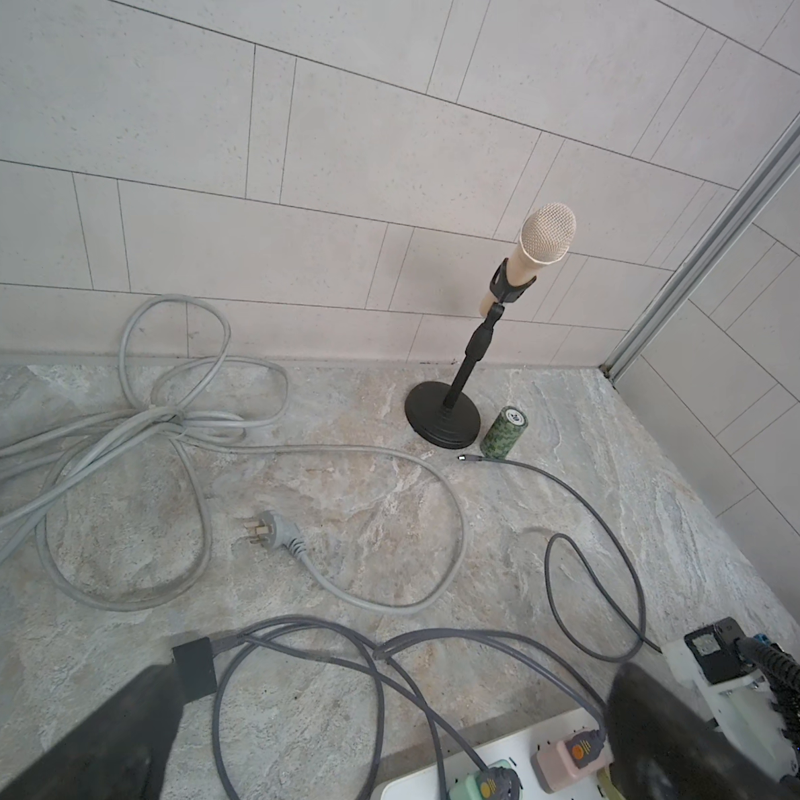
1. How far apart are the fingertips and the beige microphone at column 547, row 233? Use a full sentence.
The gap from the gripper tips to the beige microphone at column 547, row 233 is around 15.9 in.
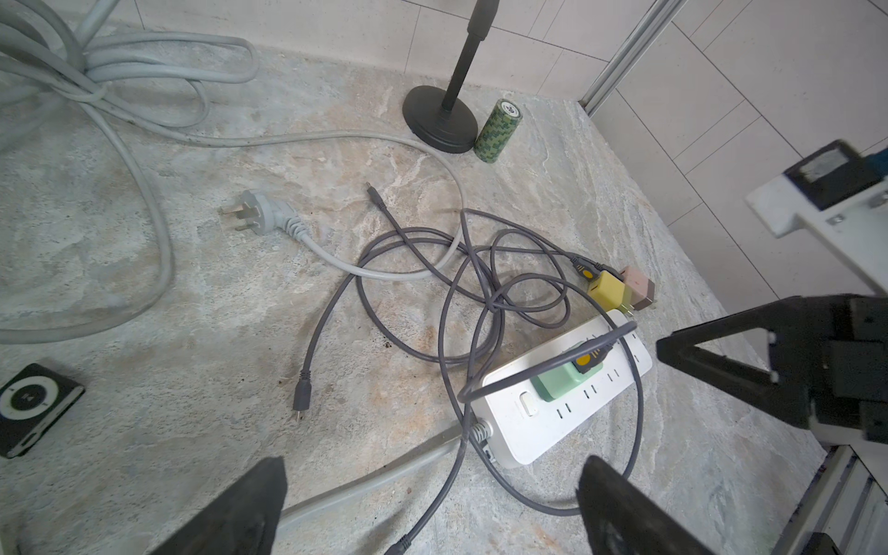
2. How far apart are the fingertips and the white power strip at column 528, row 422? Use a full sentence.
The gap from the gripper tips to the white power strip at column 528, row 422 is around 7.4 in.
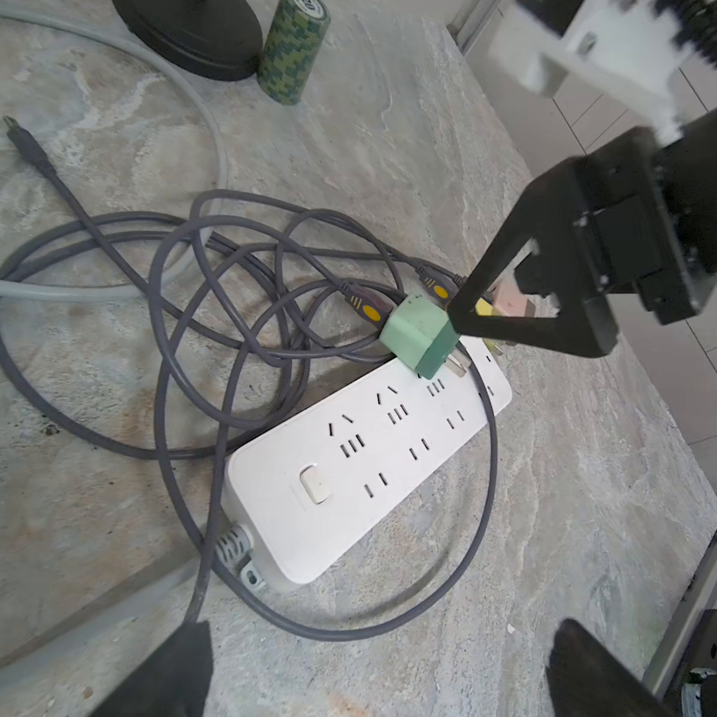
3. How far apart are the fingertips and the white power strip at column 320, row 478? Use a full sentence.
The gap from the gripper tips to the white power strip at column 320, row 478 is around 5.5 in.
